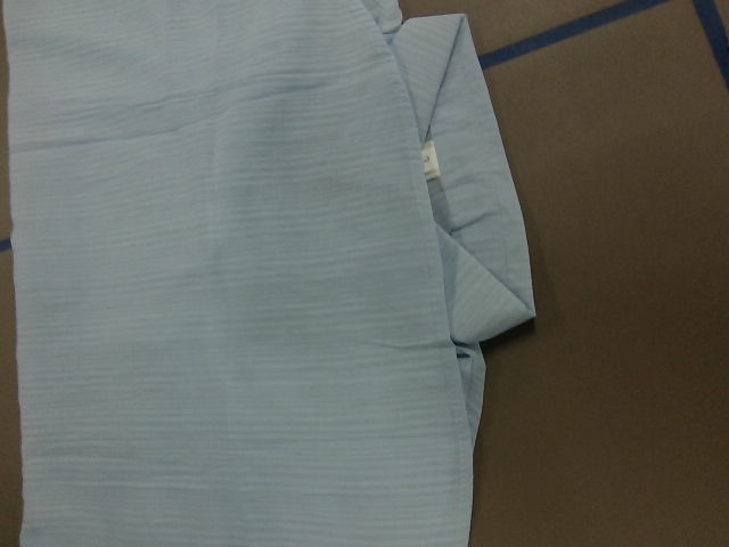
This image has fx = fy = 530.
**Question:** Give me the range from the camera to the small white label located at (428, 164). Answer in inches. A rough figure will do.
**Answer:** 13

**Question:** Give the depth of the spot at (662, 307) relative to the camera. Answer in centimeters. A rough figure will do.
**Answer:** 29

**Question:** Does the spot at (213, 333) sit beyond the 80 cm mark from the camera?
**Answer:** No.

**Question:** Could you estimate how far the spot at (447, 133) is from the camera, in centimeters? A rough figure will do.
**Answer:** 34

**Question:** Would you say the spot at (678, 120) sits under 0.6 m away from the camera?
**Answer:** Yes.

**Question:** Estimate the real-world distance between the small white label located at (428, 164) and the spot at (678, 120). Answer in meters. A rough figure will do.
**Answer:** 0.14

